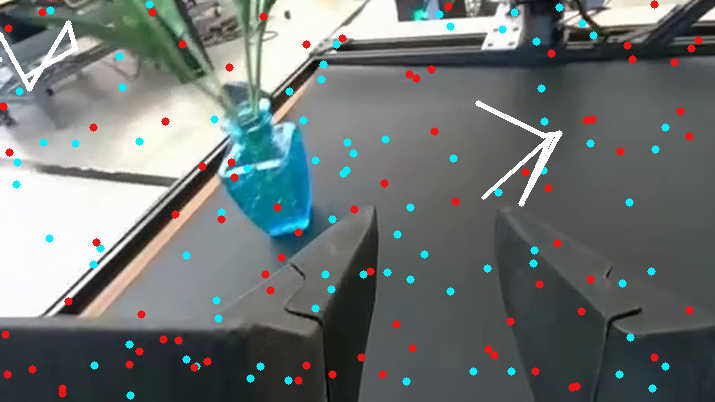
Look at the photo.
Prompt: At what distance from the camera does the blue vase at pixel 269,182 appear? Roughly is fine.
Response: 16 inches.

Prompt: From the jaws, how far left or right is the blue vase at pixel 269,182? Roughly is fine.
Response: Left by 5 inches.

